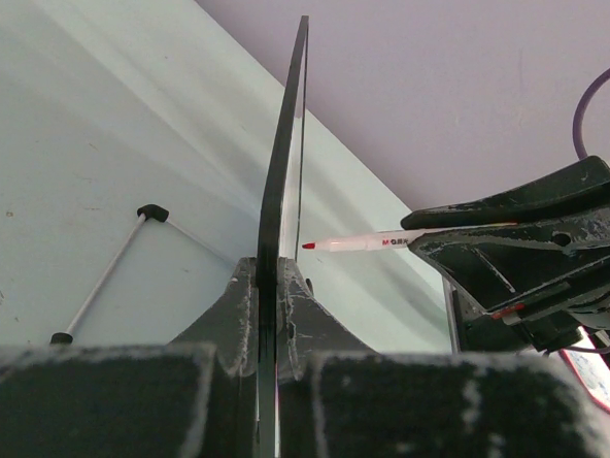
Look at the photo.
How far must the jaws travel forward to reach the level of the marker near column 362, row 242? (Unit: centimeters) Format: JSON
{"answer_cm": 6.9}

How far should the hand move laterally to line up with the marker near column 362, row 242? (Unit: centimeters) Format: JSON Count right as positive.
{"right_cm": 5.1}

